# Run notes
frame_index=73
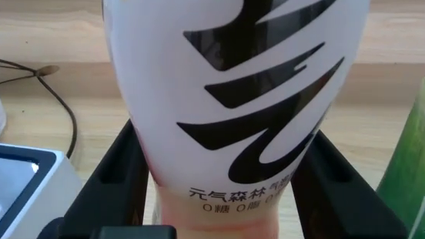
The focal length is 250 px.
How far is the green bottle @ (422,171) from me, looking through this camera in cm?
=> 13.0 cm
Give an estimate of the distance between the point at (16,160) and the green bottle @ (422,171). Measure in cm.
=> 27.4 cm
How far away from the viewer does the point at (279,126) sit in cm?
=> 6.8 cm
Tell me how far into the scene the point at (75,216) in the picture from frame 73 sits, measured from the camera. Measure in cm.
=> 6.6 cm
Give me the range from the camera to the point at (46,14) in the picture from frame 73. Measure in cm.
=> 46.1 cm
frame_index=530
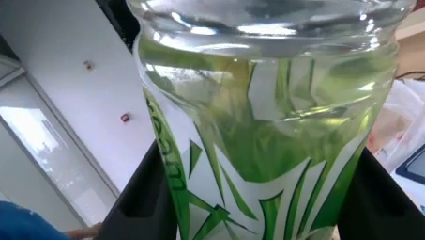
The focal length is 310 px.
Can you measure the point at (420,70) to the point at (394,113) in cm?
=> 29.0 cm
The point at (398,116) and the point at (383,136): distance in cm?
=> 5.5 cm
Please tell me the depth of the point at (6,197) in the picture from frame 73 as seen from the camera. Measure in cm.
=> 17.8 cm
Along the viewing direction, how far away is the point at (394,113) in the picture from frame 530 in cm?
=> 64.9 cm
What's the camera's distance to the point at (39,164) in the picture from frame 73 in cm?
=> 19.5 cm
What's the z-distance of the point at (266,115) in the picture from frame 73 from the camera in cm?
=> 6.5 cm
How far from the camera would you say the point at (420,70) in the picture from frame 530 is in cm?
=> 83.5 cm
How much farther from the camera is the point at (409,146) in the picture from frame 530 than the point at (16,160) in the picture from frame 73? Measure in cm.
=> 29.1 cm
